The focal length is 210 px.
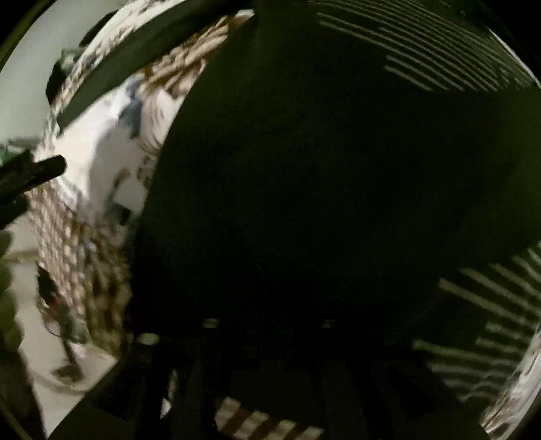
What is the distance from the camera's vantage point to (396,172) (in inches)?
4.88

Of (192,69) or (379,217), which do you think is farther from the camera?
(192,69)

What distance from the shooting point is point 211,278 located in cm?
14.4

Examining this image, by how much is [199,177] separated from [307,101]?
0.100 meters

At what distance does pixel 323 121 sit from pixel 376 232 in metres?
0.086

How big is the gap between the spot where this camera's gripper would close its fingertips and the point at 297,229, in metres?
0.040

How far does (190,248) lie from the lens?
0.487 feet

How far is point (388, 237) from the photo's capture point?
12.7cm

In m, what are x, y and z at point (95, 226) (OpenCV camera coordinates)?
(-0.193, -0.002, 0.170)

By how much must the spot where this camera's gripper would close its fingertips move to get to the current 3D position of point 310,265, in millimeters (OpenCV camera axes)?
(26, -11, 6)

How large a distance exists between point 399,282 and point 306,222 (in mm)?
81

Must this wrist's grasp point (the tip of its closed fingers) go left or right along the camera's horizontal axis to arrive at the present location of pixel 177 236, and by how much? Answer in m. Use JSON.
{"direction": "left", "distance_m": 0.073}

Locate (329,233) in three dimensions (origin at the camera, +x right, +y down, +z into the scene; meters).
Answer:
(0.040, 0.003, 0.134)

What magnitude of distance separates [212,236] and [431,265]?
0.164m

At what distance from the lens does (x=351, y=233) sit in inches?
5.21

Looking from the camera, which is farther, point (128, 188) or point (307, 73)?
point (128, 188)

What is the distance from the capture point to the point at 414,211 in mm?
122

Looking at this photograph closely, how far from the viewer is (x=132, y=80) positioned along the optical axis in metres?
0.174

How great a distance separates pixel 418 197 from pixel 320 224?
7.7cm

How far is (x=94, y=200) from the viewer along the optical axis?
0.565 ft

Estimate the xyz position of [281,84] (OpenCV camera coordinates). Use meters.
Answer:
(0.009, -0.112, 0.135)

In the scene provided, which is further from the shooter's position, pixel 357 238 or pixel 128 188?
pixel 128 188

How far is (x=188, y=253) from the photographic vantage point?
5.85 inches

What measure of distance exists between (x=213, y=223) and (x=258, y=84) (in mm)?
116
